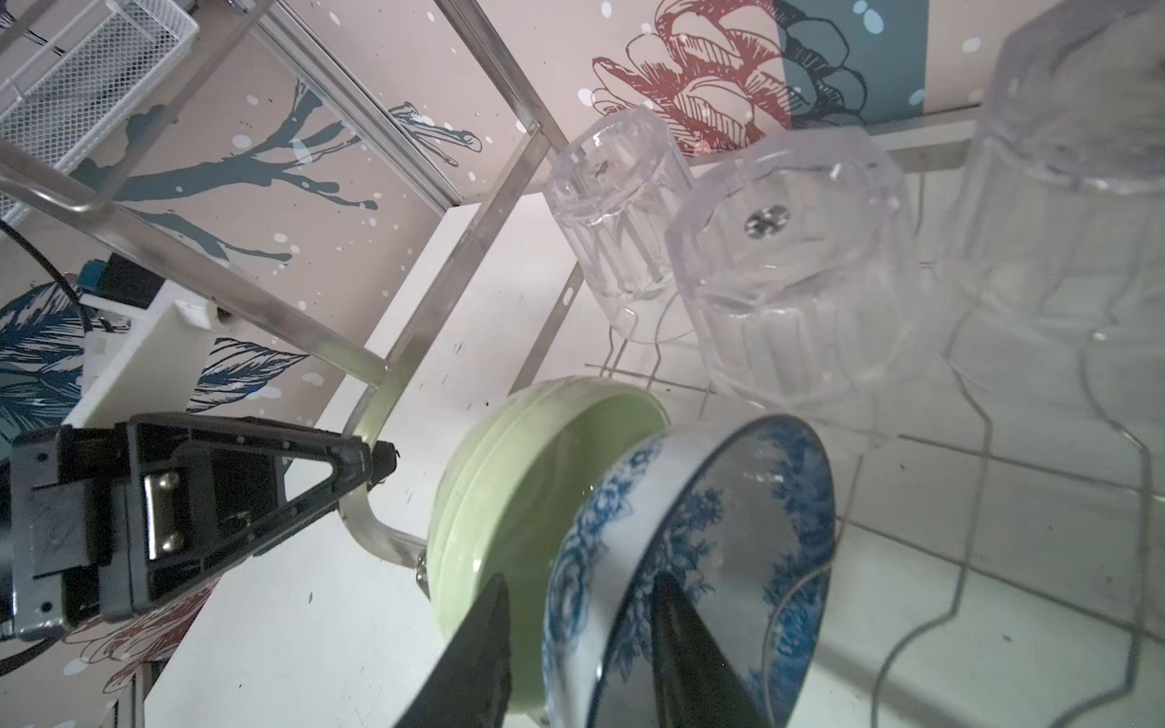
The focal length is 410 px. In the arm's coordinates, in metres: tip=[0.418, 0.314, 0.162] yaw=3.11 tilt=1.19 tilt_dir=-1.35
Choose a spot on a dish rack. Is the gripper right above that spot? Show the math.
Dish rack: pixel (997, 617)
Where the gripper would land: (576, 591)
Error right in the image ~ 0.099 m
Error up in the image ~ 0.003 m
Image right, in the arm's axes = (cos(yaw), sin(yaw)) = (cos(3.11), sin(3.11)) = (-1.000, 0.032)
Image up, in the arm's axes = (-sin(yaw), cos(yaw)) = (-0.032, -1.000)
Move = error right * image right + error up * image up = 0.099 * (-1.000, 0.032) + 0.003 * (-0.032, -1.000) = (-0.099, 0.000) m
Goal = tip + move = (0.418, 0.314) + (-0.099, 0.000) = (0.319, 0.314) m
Length of the move = sqrt((-0.099)**2 + 0.000**2) = 0.099 m
Lined up (within 0.02 m)? 0.099 >= 0.02, so no
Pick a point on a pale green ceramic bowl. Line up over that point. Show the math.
Pale green ceramic bowl: pixel (531, 458)
Where the gripper would land: (576, 591)
Error right in the image ~ -0.014 m
Error up in the image ~ 0.034 m
Image right, in the arm's axes = (cos(yaw), sin(yaw)) = (cos(3.11), sin(3.11)) = (-1.000, 0.032)
Image up, in the arm's axes = (-sin(yaw), cos(yaw)) = (-0.032, -1.000)
Move = error right * image right + error up * image up = -0.014 * (-1.000, 0.032) + 0.034 * (-0.032, -1.000) = (0.013, -0.034) m
Goal = tip + move = (0.418, 0.314) + (0.013, -0.034) = (0.431, 0.280) m
Length of the move = sqrt(0.013**2 + (-0.034)**2) = 0.036 m
Lined up before the move (within 0.02 m)? 0.036 >= 0.02, so no
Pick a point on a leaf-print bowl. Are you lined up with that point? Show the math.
Leaf-print bowl: pixel (677, 494)
Where the gripper would land: (576, 591)
Error right in the image ~ 0.028 m
Error up in the image ~ 0.016 m
Image right, in the arm's axes = (cos(yaw), sin(yaw)) = (cos(3.11), sin(3.11)) = (-1.000, 0.032)
Image up, in the arm's axes = (-sin(yaw), cos(yaw)) = (-0.032, -1.000)
Move = error right * image right + error up * image up = 0.028 * (-1.000, 0.032) + 0.016 * (-0.032, -1.000) = (-0.029, -0.015) m
Goal = tip + move = (0.418, 0.314) + (-0.029, -0.015) = (0.389, 0.299) m
Length of the move = sqrt((-0.029)**2 + (-0.015)**2) = 0.033 m
Lined up (within 0.02 m)? 0.033 >= 0.02, so no
